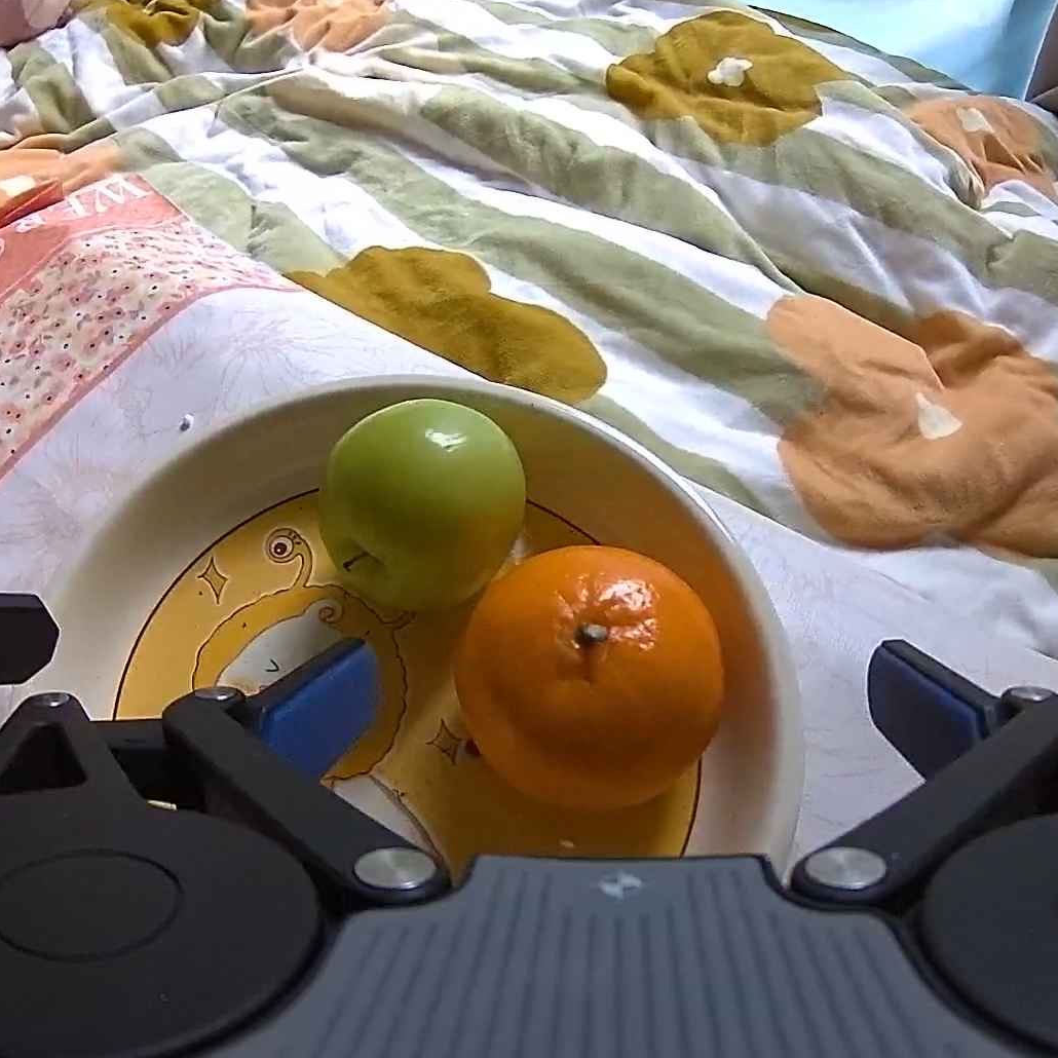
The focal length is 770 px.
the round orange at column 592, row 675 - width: 5.9 centimeters.
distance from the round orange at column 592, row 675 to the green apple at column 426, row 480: 6.2 centimeters.
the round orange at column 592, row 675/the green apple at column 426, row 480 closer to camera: The round orange.
